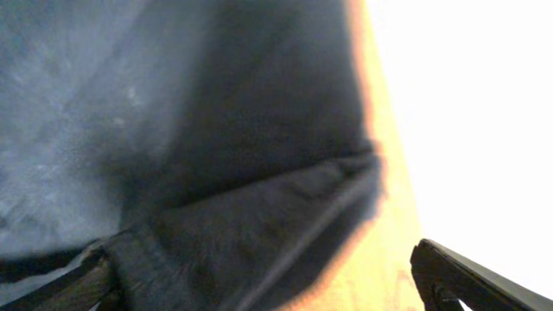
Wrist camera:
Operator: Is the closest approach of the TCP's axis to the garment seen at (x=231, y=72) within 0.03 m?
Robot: No
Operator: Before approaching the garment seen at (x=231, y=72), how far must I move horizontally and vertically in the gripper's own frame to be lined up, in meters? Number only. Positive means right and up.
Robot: (-0.050, 0.021)
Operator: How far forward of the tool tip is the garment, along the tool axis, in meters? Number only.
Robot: 0.231
